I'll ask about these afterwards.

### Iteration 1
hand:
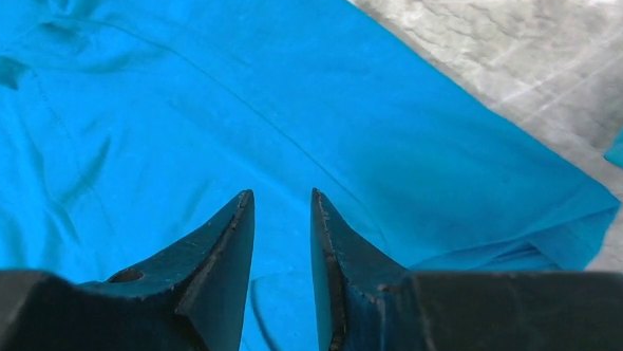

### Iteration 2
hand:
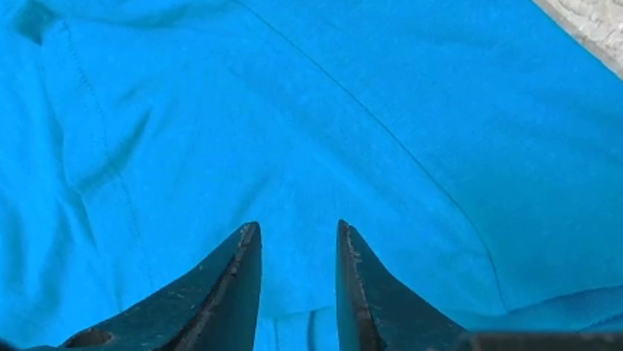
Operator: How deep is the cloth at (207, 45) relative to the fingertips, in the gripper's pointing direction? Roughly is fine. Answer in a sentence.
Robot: Counting only the direction the gripper points, the cloth at (207, 45) is ahead of the jaw tips by 11 cm.

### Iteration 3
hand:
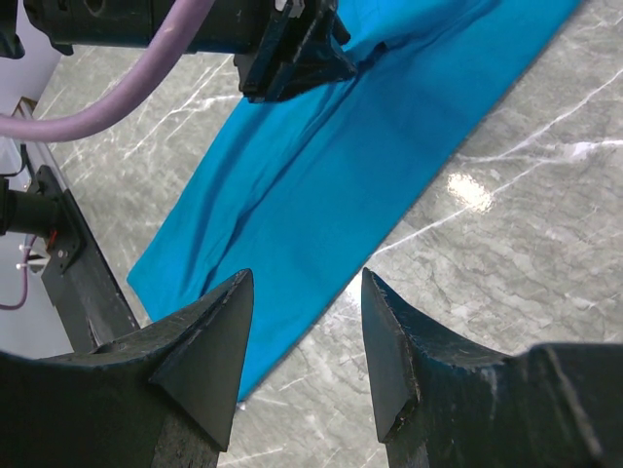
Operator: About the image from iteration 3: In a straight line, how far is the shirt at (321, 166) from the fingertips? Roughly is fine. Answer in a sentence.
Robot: The distance from the fingertips to the shirt at (321, 166) is 23 cm.
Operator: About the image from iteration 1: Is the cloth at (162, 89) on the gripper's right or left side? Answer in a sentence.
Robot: Compared with the jaws, the cloth at (162, 89) is off to the left.
